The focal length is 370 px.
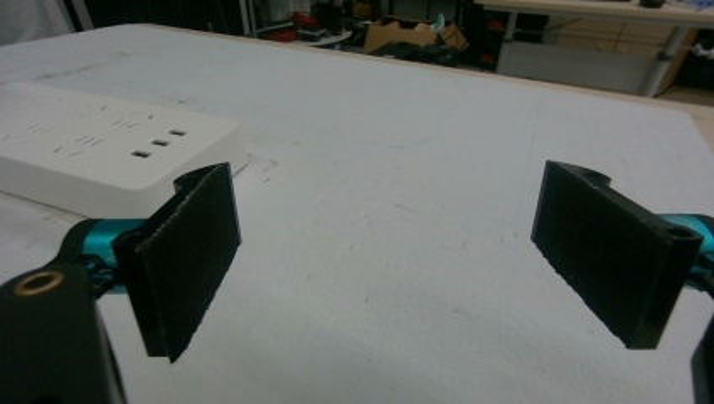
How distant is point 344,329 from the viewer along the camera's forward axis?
0.149 m

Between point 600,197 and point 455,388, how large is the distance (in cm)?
8.6

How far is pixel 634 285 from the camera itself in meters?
0.071

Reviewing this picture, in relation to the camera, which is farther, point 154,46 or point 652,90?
point 652,90

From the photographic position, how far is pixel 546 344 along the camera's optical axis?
14.4 cm

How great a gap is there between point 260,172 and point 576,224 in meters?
0.196

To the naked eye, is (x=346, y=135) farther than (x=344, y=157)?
Yes

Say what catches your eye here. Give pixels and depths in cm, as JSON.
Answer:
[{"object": "power strip", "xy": [108, 147], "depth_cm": 20.7}]

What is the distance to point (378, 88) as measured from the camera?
0.377 m

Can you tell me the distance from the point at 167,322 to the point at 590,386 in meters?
0.142

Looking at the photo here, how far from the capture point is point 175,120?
236 mm

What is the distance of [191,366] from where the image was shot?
0.442 feet

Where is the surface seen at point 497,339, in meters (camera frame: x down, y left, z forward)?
(0.055, -0.056, 0.145)

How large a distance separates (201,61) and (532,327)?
457 mm

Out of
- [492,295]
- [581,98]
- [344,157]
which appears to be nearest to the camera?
[492,295]

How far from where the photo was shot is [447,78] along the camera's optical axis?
407 mm

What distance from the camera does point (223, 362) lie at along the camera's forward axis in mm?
136

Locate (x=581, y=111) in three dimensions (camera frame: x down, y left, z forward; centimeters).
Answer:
(-8.2, -20.7, 33.5)
